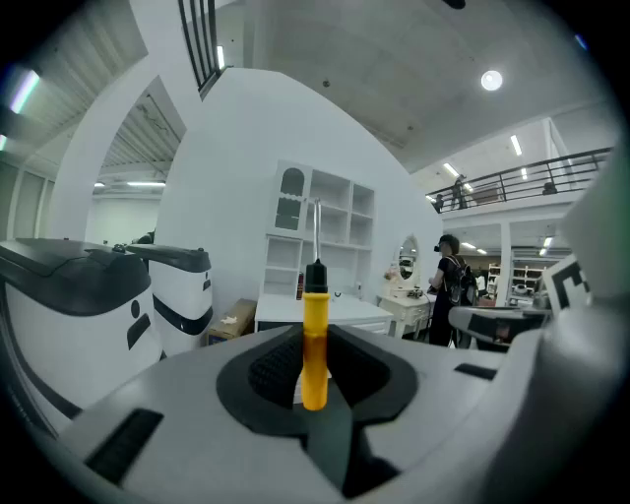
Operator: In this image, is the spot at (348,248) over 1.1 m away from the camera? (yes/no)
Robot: yes
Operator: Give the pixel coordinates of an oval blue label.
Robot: I can't spot any oval blue label.
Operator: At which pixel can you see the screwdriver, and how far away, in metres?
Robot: (316,339), 0.10 m
